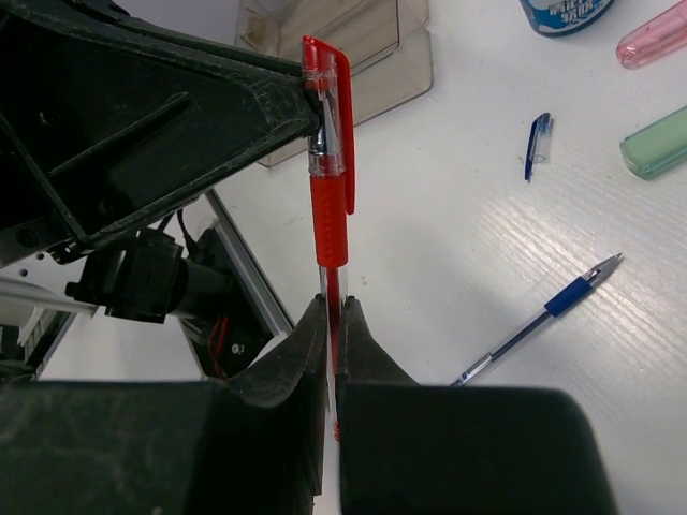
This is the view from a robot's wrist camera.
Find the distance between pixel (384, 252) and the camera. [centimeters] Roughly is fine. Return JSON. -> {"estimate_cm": 37}
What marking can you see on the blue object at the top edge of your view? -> White lettering
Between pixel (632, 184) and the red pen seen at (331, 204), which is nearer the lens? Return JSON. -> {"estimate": "red pen seen at (331, 204)"}
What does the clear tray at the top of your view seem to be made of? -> Transparent plastic
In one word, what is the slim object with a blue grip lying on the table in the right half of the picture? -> Pen
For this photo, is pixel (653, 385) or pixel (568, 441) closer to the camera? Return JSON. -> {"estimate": "pixel (568, 441)"}
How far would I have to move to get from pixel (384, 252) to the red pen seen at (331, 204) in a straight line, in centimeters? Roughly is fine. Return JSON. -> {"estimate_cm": 25}
